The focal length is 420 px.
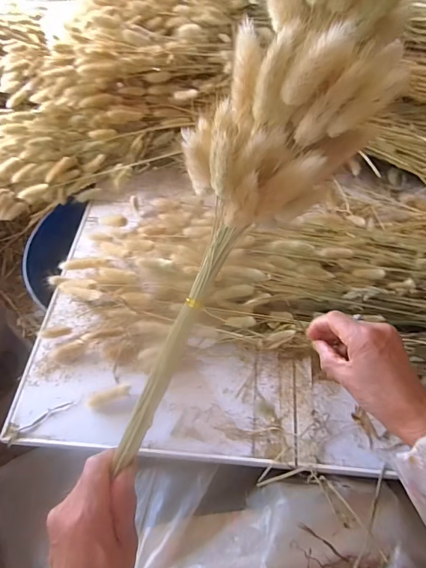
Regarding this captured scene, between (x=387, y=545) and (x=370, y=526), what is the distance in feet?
0.07

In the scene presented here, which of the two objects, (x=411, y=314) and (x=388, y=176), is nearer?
(x=411, y=314)

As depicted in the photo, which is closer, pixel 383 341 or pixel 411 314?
pixel 383 341

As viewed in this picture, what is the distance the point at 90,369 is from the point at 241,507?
255 millimetres

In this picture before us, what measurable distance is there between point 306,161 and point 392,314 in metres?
0.35

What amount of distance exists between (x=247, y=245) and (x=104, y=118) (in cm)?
35.9

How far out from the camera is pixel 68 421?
0.50 meters

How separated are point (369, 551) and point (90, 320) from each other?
438mm

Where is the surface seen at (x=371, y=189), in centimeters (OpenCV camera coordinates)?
(27.8, -16.4, 74.6)

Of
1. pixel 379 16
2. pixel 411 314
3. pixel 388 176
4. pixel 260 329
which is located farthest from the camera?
pixel 388 176

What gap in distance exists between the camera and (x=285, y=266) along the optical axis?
0.57m

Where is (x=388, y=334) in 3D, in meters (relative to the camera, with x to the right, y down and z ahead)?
(0.155, 0.046, 0.369)

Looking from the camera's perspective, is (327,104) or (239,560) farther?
(239,560)

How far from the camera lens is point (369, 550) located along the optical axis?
0.41 m

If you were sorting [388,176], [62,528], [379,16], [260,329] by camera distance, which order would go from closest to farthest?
1. [379,16]
2. [62,528]
3. [260,329]
4. [388,176]

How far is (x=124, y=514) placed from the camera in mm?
298

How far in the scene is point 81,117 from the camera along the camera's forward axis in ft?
2.41

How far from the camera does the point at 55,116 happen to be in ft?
2.44

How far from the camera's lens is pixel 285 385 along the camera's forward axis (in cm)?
52.4

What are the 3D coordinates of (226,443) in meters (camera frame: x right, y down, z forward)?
(0.016, 0.189, 0.479)

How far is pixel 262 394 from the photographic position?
51.8 cm

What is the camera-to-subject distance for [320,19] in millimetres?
233

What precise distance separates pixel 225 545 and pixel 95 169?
0.62 metres
